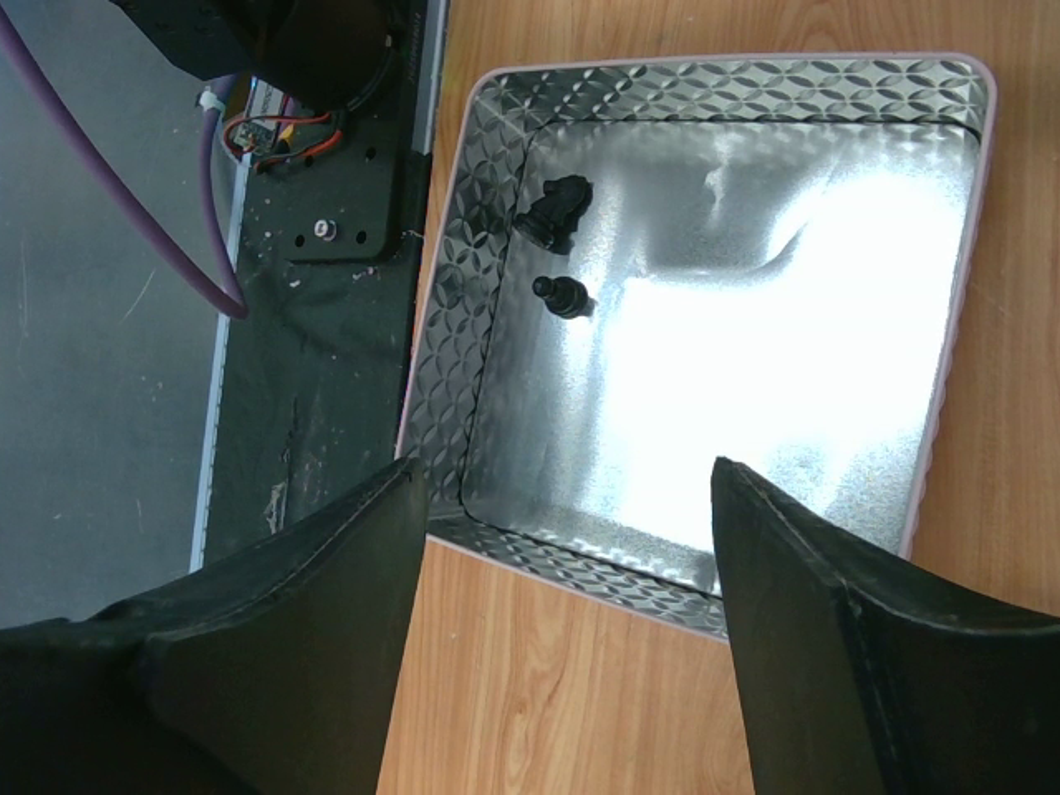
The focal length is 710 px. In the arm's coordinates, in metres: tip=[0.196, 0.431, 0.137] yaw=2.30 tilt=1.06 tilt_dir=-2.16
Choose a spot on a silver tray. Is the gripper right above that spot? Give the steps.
Silver tray: pixel (767, 257)
Going straight down, the gripper lands at: (692, 480)
Error right in the image ≈ 0.031 m
Error up in the image ≈ 0.078 m
Image right, in the arm's axes = (cos(yaw), sin(yaw)) = (cos(2.30), sin(2.30)) = (-0.666, 0.746)
Image up, in the arm's axes = (-sin(yaw), cos(yaw)) = (-0.746, -0.666)
Move = error right · image right + error up · image up = 0.031 · (-0.666, 0.746) + 0.078 · (-0.746, -0.666) = (-0.079, -0.029) m
New position = tip + move = (0.196, 0.431) + (-0.079, -0.029) = (0.117, 0.402) m
Length of the move = √((-0.079)² + (-0.029)²) = 0.084 m
Lined up (within 0.02 m)? 0.084 ≥ 0.02, so no
